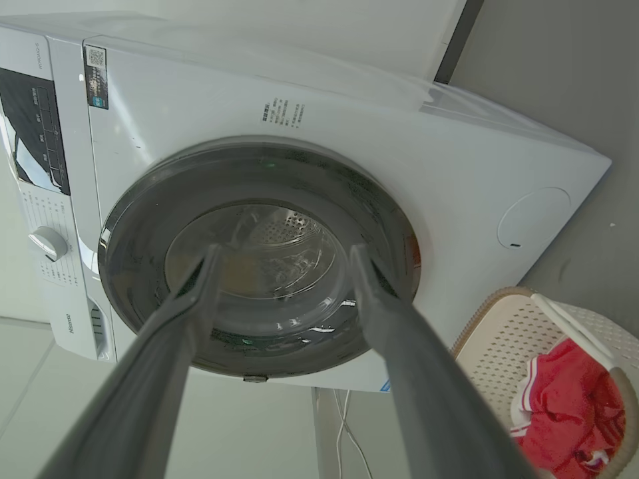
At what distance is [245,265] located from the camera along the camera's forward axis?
594mm

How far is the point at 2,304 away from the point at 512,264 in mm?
1999

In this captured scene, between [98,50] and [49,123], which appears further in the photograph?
[49,123]

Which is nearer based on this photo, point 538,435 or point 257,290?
point 538,435

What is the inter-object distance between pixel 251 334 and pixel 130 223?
1.082ft

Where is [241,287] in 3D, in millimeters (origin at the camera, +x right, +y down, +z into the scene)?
(-152, 92, 623)

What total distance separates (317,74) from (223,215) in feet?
0.816

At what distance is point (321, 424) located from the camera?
4.653 feet

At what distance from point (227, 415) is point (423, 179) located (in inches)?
50.48

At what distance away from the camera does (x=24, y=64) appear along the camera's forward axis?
32.8 cm

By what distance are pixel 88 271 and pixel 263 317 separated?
12.75 inches

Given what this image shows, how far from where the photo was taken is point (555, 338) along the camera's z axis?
554 millimetres

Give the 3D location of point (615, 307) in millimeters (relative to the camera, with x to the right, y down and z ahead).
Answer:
(417, 97, 499)

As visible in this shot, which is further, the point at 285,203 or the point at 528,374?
the point at 528,374

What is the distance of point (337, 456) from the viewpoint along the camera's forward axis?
132.3cm

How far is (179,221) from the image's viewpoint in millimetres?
440

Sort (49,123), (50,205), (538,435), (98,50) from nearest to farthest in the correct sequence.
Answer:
(98,50), (49,123), (50,205), (538,435)

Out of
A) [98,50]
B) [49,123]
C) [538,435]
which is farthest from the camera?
[538,435]

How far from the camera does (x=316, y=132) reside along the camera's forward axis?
1.343 ft

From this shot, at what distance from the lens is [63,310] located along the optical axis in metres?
0.558

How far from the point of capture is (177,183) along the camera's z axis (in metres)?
0.381

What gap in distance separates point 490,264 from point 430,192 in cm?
19.5

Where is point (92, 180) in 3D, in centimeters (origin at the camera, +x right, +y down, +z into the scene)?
(-30.8, -8.0, 41.3)
